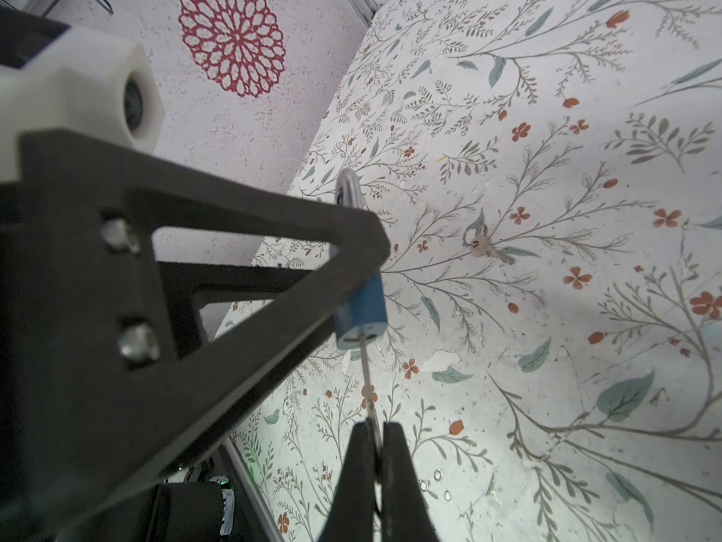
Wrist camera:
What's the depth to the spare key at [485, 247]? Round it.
Somewhere near 0.24 meters.

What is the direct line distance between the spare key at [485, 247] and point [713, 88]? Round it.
Just about 0.16 meters.

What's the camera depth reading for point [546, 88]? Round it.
0.25 meters, roughly.

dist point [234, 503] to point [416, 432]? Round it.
Roughly 0.21 meters.

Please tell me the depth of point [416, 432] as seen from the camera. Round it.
I'd say 0.22 meters.

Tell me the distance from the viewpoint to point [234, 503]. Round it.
Depth: 0.32 meters.

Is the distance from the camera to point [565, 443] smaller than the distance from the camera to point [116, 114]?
No.

